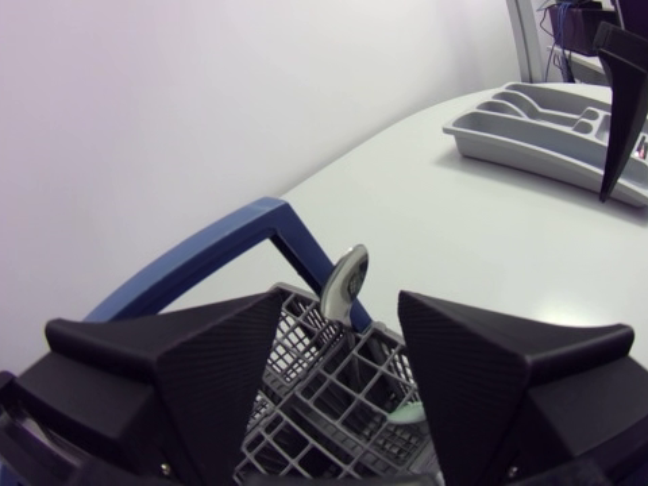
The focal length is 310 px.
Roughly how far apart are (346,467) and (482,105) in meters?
0.580

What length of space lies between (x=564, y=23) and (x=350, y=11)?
93.7cm

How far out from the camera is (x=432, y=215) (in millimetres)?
388

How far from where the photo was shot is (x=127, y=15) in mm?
322

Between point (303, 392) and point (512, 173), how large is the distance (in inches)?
16.37

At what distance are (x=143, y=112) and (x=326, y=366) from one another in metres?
0.494

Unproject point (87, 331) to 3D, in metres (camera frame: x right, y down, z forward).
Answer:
(-0.046, 0.018, 0.044)

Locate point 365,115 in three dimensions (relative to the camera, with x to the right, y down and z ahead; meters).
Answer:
(0.094, -0.295, 0.661)

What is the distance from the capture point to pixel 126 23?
0.328 metres

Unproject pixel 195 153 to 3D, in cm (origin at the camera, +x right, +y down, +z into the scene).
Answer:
(-23.4, -15.7, 49.9)

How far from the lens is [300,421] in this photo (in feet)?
0.448

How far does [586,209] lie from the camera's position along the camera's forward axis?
0.275 metres

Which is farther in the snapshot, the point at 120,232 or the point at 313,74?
the point at 313,74

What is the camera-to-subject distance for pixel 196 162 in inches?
19.96

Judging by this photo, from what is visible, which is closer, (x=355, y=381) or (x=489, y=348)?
(x=489, y=348)

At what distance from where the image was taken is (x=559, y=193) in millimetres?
315

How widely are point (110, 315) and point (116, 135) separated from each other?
0.478 metres

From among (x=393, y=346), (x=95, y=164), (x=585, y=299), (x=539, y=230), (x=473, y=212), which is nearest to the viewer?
(x=393, y=346)

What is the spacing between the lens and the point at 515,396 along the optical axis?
1.58 inches

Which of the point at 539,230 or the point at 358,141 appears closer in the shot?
the point at 539,230

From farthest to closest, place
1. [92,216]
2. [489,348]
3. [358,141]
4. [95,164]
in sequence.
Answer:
1. [358,141]
2. [92,216]
3. [95,164]
4. [489,348]

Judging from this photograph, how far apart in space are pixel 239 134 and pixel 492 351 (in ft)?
1.847

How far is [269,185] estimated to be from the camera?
0.602 meters
